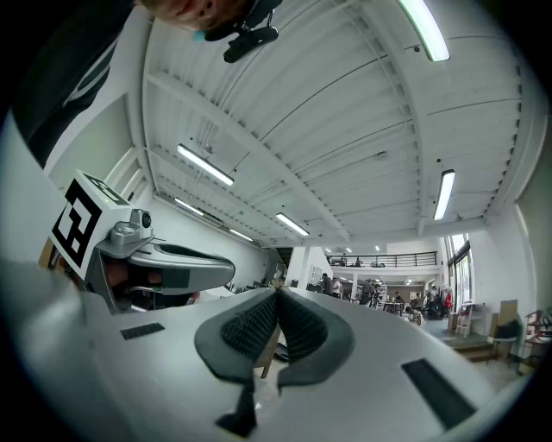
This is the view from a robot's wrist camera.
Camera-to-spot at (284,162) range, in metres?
2.63
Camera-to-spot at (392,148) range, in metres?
1.51
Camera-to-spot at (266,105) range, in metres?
1.62
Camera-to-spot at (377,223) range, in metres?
3.46
